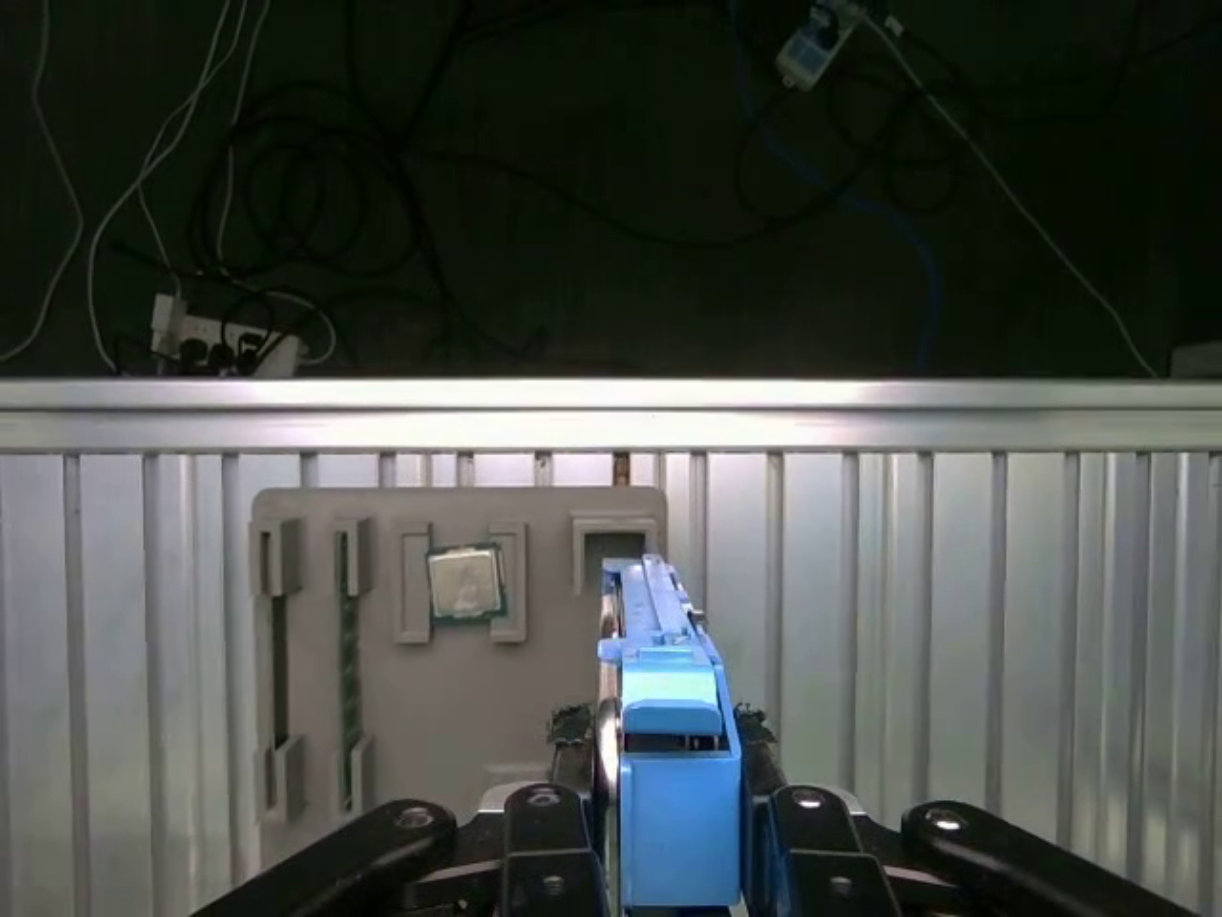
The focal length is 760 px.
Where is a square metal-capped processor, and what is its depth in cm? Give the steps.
Position in the image: (464, 574)
Opposite edges: (463, 547), (470, 622)
Span in pixels = sqrt((470 - 463)^2 + (622 - 547)^2) = 75 px
Physical span ≈ 3.6 cm
Depth = focal length * physical span / span in pixels = 760 * 3.6 / 75 = 36.5 cm
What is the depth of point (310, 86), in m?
1.196
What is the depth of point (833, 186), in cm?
122.0
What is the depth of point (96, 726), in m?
0.382
